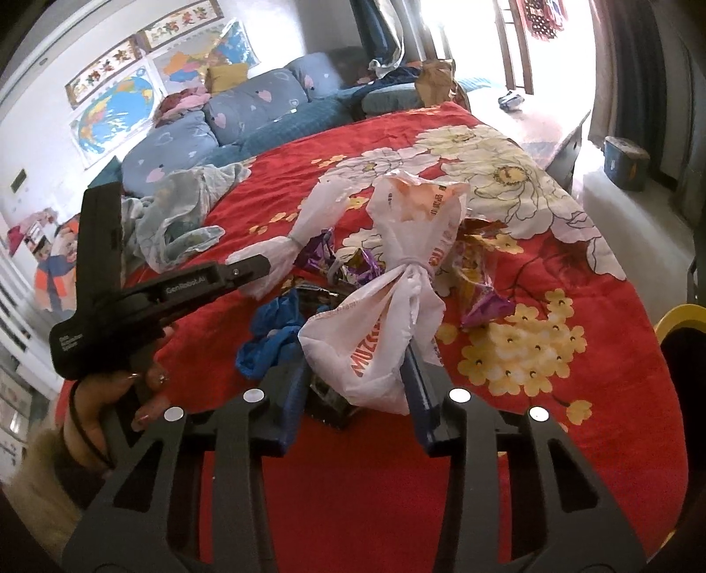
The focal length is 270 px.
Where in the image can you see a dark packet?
[327,397]

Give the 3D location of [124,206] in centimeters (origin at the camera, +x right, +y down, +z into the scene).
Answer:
(-42.3, -13.7, 35.7)

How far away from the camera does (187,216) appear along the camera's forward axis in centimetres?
38.0

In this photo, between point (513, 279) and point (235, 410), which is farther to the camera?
point (513, 279)

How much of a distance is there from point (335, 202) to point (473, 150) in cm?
21.0

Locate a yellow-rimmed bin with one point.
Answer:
(680, 335)

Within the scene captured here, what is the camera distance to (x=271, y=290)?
0.757 ft

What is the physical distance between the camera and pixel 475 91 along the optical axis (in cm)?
117.1

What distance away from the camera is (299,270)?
9.21 inches

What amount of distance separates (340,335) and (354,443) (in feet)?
0.215

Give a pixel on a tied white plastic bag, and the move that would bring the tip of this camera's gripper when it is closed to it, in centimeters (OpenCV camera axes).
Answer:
(397, 309), offset (1.8, -2.4, -1.4)

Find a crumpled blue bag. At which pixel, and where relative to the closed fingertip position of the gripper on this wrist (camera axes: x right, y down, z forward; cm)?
(274, 335), offset (-5.0, -0.3, 3.3)

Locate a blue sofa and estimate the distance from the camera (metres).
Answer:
(247, 119), 1.997 metres

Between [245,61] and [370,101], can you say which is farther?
[245,61]

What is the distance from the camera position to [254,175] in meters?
0.491

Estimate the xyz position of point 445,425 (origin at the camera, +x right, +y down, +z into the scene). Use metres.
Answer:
(0.027, 0.042, 0.068)

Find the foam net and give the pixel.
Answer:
[283,260]

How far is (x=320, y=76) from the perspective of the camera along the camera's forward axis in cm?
215.8

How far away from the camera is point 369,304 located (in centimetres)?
11.9

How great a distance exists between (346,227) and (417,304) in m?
0.164

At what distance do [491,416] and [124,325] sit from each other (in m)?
0.156

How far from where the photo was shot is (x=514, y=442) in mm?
60

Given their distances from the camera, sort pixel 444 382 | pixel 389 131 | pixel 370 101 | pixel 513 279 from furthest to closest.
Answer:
pixel 370 101 → pixel 389 131 → pixel 513 279 → pixel 444 382
